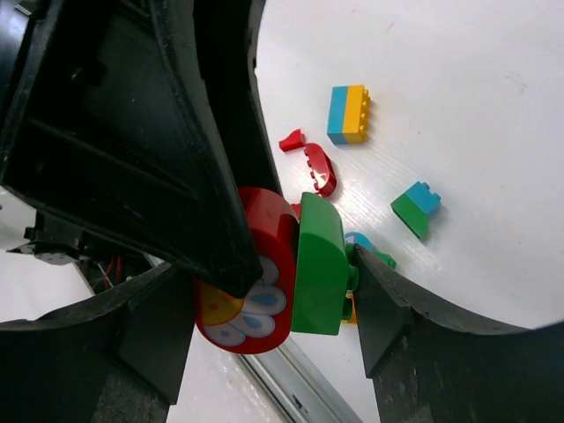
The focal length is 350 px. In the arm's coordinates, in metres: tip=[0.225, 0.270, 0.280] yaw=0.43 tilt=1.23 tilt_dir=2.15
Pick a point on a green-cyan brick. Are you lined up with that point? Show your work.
Green-cyan brick: at (414, 206)
Where the gripper would land, going straight down: (276, 253)
Error right in the image ≈ 0.049 m
Error up in the image ≈ 0.087 m
Image right, in the arm's axes = (cos(yaw), sin(yaw)) = (cos(0.43), sin(0.43)) = (0.909, 0.417)
Image up, in the arm's axes = (-sin(yaw), cos(yaw)) = (-0.417, 0.909)
Move = error right × image right + error up × image up = 0.049 × (0.909, 0.417) + 0.087 × (-0.417, 0.909) = (0.008, 0.100) m
New position = tip + move = (0.225, 0.270) + (0.008, 0.100) = (0.233, 0.370) m
Distance to move = √(0.008² + 0.100²) = 0.100 m
Lined up (within 0.02 m)? 0.100 ≥ 0.02, so no
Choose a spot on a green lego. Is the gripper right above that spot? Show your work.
Green lego: at (319, 264)
Where the gripper would land, going straight down: (276, 253)
Error right in the image ≈ 0.026 m
Error up in the image ≈ -0.010 m
Image right, in the arm's axes = (cos(yaw), sin(yaw)) = (cos(0.43), sin(0.43)) = (0.909, 0.417)
Image up, in the arm's axes = (-sin(yaw), cos(yaw)) = (-0.417, 0.909)
Move = error right × image right + error up × image up = 0.026 × (0.909, 0.417) + (-0.010) × (-0.417, 0.909) = (0.028, 0.002) m
New position = tip + move = (0.225, 0.270) + (0.028, 0.002) = (0.253, 0.272) m
Distance to move = √(0.028² + 0.002²) = 0.028 m
Lined up (within 0.02 m)? 0.028 ≥ 0.02, so no
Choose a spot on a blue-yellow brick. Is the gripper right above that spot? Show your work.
Blue-yellow brick: at (348, 113)
Where the gripper would land, going straight down: (276, 253)
Error right in the image ≈ -0.012 m (measured in the arm's xy plane; from this camera angle, the point appears right of the landing spot)
Error up in the image ≈ 0.210 m
Image right, in the arm's axes = (cos(yaw), sin(yaw)) = (cos(0.43), sin(0.43)) = (0.909, 0.417)
Image up, in the arm's axes = (-sin(yaw), cos(yaw)) = (-0.417, 0.909)
Move = error right × image right + error up × image up = -0.012 × (0.909, 0.417) + 0.210 × (-0.417, 0.909) = (-0.098, 0.186) m
New position = tip + move = (0.225, 0.270) + (-0.098, 0.186) = (0.127, 0.456) m
Distance to move = √((-0.098)² + 0.186²) = 0.210 m
Lined up (within 0.02 m)? 0.210 ≥ 0.02, so no
